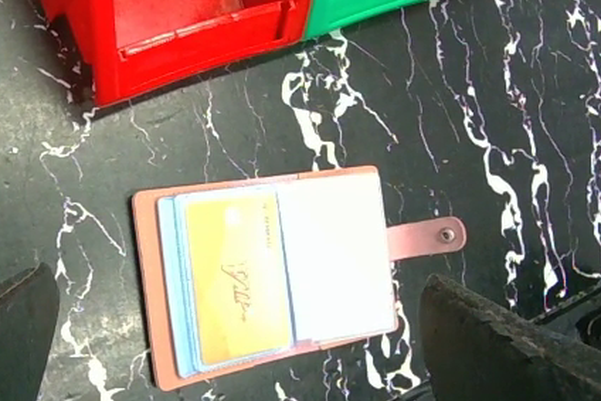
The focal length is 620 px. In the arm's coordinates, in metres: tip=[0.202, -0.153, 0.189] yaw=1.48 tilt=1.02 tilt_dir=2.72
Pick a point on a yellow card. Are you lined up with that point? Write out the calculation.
Yellow card: pixel (234, 237)
Where the gripper would land if it went straight down: (72, 262)
Gap right in the picture ≈ 0.084 m
Gap up in the picture ≈ 0.013 m
Picture right, in the arm's axes = (cos(yaw), sin(yaw)) = (cos(1.48), sin(1.48)) = (0.091, 0.996)
Picture up, in the arm's axes = (-sin(yaw), cos(yaw)) = (-0.996, 0.091)
Move = gap right * picture right + gap up * picture up = 0.084 * (0.091, 0.996) + 0.013 * (-0.996, 0.091) = (-0.005, 0.085) m
Goal = tip + move = (0.202, -0.153) + (-0.005, 0.085) = (0.197, -0.068) m
Length of the move = sqrt((-0.005)^2 + 0.085^2) = 0.085 m
Lined up (within 0.02 m)? 0.085 >= 0.02, so no
